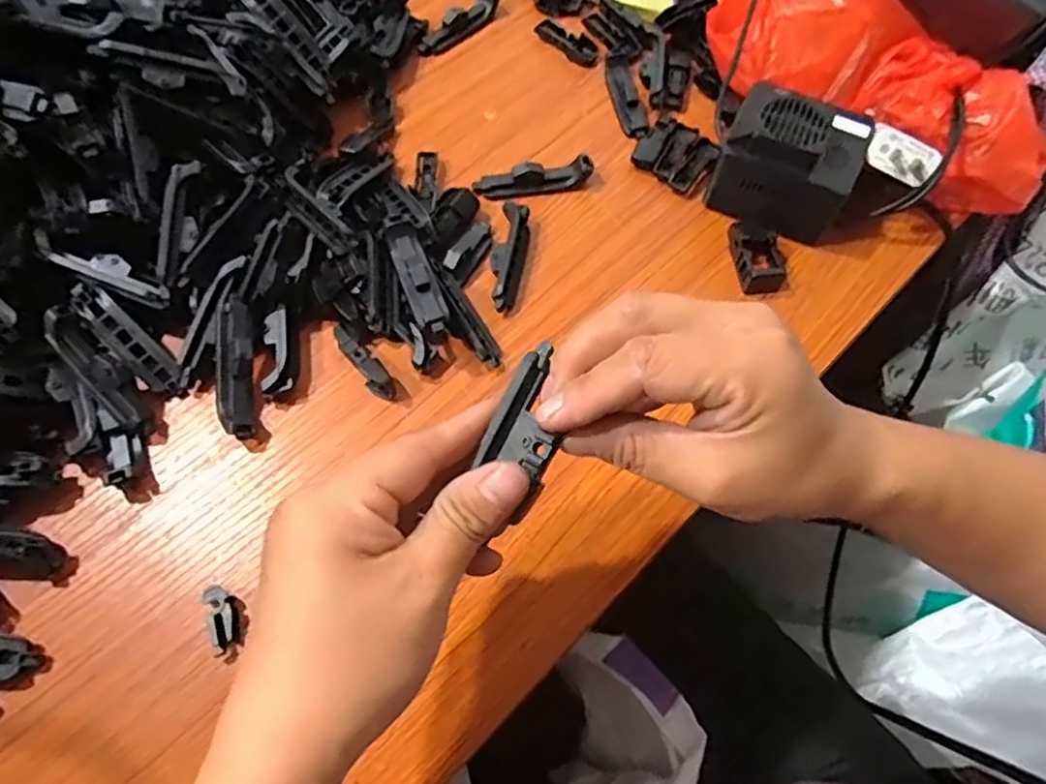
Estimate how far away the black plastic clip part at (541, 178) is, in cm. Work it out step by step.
Endpoints: (472, 186), (594, 170)
Physical span ≈ 7.8 cm
Apparent span = sqrt((594 - 472)^2 + (186 - 170)^2) = 123 px
Focal length ≈ 650 px
Depth = focal length * physical span / apparent span = 650 * 7.8 / 123 = 41.2 cm
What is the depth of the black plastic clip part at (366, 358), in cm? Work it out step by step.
Endpoints: (336, 324), (393, 399)
Physical span ≈ 5.1 cm
Apparent span = sqrt((393 - 336)^2 + (399 - 324)^2) = 94 px
Depth = focal length * physical span / apparent span = 650 * 5.1 / 94 = 35.3 cm
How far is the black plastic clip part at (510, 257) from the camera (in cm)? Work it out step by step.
Endpoints: (523, 204), (497, 311)
Physical span ≈ 6.6 cm
Apparent span = sqrt((523 - 497)^2 + (311 - 204)^2) = 110 px
Depth = focal length * physical span / apparent span = 650 * 6.6 / 110 = 39.0 cm
